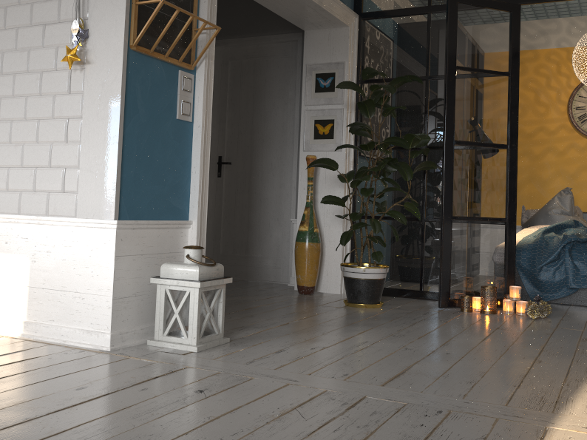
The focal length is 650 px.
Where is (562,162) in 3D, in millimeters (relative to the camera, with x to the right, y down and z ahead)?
(3016, -645, 7221)

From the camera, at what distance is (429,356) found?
3.18 m

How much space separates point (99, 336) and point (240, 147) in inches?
136

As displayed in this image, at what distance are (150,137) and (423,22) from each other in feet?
9.61

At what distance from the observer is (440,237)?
15.5 feet

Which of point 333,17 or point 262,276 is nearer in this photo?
point 333,17

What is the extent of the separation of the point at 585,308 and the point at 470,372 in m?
2.62

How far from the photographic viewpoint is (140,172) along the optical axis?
10.5ft

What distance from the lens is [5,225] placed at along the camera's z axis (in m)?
3.40

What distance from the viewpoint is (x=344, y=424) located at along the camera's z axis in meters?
2.12

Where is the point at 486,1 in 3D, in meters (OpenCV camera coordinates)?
(1.46, -1.64, 4.78)

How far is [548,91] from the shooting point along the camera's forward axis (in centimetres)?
728

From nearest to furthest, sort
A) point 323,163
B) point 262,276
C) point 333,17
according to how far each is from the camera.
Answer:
point 323,163
point 333,17
point 262,276

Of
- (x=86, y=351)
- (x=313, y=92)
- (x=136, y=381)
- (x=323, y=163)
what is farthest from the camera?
(x=313, y=92)

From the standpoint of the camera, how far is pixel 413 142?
483cm

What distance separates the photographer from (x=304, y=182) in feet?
18.2

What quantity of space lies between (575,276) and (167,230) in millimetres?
3300

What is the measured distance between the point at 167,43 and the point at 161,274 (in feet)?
3.83

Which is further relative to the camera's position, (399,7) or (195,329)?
(399,7)

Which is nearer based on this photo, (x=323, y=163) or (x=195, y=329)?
(x=195, y=329)

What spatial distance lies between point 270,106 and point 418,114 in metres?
1.53

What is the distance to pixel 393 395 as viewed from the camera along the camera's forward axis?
97.2 inches

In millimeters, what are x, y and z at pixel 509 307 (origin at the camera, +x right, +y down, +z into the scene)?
(1505, 608, 4572)
